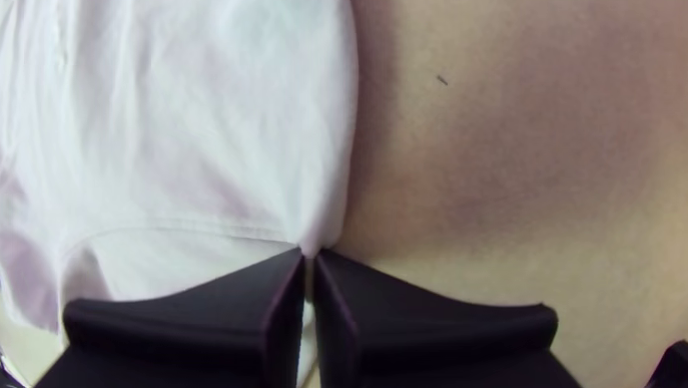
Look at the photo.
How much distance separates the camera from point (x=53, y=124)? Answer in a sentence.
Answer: It's about 13.2 centimeters away.
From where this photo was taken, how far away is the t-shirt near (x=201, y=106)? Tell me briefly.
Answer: Approximately 10.9 centimeters.
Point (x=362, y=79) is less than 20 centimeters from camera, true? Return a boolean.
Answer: True
